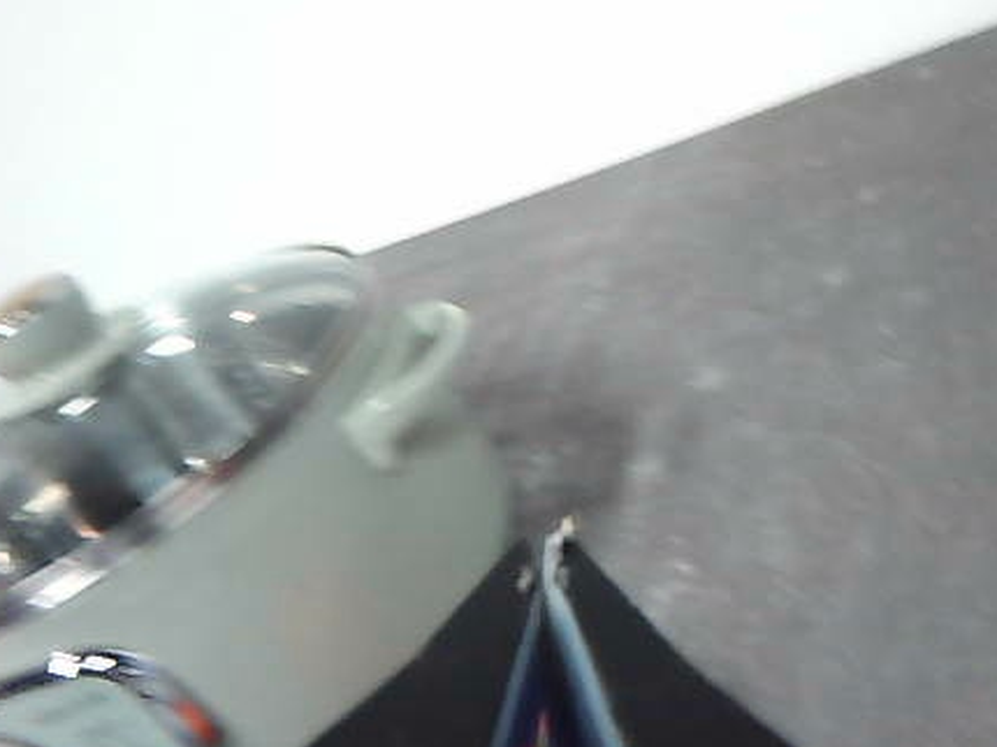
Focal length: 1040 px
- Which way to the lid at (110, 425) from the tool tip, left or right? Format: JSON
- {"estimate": "left"}
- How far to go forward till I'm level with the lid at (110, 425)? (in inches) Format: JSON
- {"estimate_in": 10.8}
